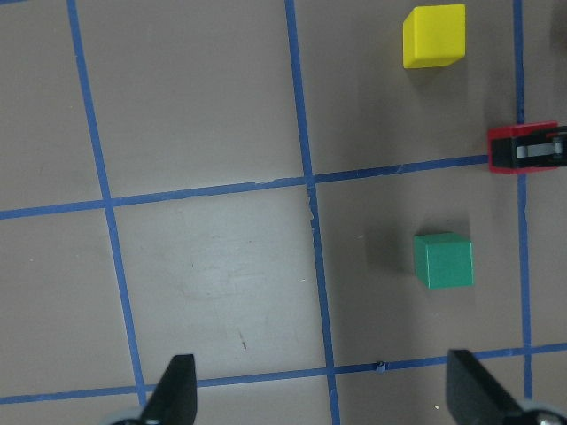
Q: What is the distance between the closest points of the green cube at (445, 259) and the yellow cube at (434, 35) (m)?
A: approx. 0.181 m
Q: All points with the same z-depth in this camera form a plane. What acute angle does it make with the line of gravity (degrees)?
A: approx. 81 deg
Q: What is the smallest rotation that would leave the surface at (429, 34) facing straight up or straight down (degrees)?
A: approx. 1 deg
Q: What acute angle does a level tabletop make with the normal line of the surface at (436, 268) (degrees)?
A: approx. 87 deg
